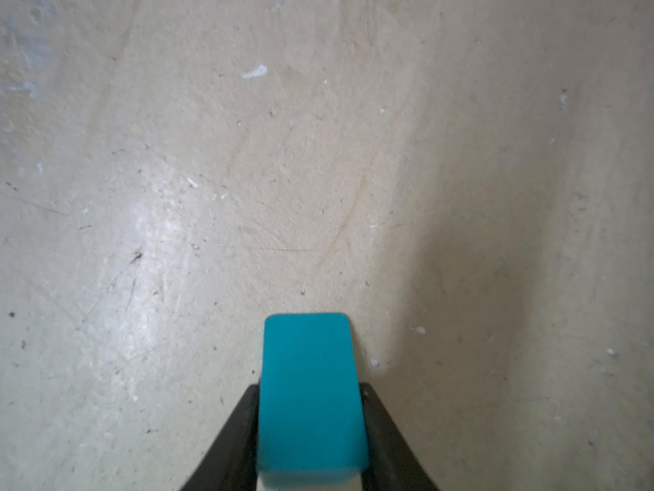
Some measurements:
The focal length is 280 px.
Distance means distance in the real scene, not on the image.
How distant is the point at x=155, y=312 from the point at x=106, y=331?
18 millimetres
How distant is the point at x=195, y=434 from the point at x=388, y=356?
74 millimetres
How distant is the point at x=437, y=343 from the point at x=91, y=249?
126 millimetres
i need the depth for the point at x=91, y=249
88 millimetres
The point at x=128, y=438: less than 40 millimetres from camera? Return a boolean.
false
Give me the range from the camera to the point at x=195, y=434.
95 millimetres
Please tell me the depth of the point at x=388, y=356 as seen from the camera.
103 millimetres
